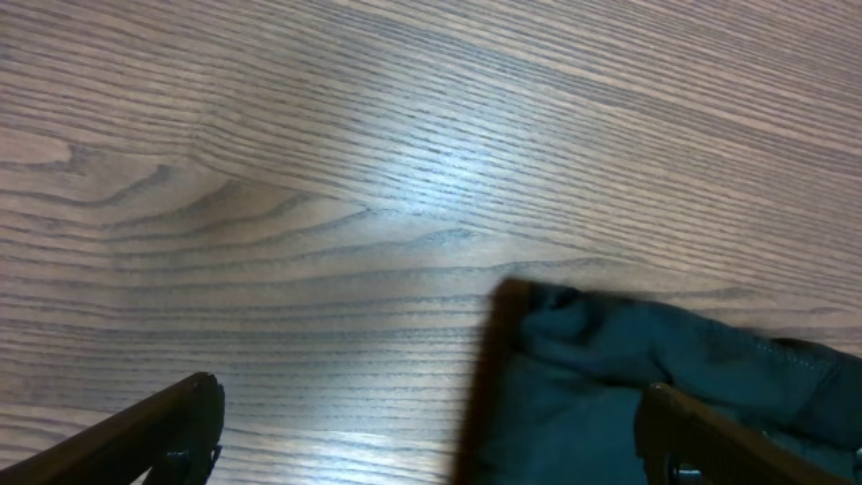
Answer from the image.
The dark fabric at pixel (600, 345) lies roughly 18.0 cm from the fingertips.
